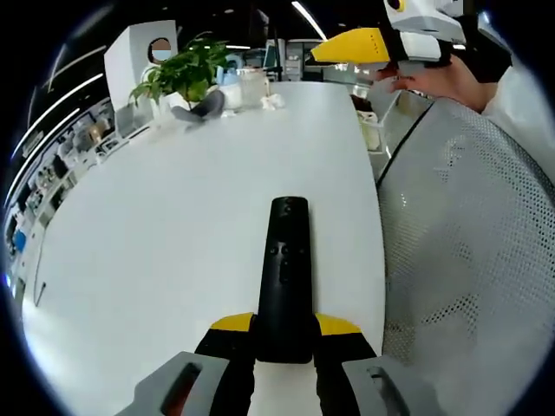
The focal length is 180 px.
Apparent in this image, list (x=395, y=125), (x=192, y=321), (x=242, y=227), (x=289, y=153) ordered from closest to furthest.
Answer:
(x=192, y=321)
(x=242, y=227)
(x=289, y=153)
(x=395, y=125)

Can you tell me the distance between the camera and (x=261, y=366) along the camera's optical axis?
101 millimetres

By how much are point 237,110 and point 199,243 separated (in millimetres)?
492

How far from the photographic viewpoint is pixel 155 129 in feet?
1.753

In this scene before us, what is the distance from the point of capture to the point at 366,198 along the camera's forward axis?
0.205 m

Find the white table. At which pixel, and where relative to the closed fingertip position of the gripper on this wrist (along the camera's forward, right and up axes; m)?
[173,217], offset (0.074, -0.140, 0.059)

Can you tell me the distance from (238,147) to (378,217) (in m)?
0.260

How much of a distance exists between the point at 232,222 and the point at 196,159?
191mm

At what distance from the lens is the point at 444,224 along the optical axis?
0.117 meters

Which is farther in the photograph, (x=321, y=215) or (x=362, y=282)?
(x=321, y=215)

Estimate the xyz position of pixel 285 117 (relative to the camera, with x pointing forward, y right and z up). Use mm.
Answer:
(409, -4, 269)

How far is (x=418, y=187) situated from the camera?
0.512 ft

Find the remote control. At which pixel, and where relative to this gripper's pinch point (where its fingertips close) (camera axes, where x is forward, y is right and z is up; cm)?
(284, 277), offset (-0.7, 0.0, 1.5)

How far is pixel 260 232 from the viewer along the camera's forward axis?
0.179m

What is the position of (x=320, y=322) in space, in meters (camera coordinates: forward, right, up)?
(0.091, 0.019, -0.056)

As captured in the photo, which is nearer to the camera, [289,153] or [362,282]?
[362,282]

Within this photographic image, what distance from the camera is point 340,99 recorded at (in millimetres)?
595

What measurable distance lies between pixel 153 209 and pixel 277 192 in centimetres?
18.2

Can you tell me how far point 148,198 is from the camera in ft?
0.751
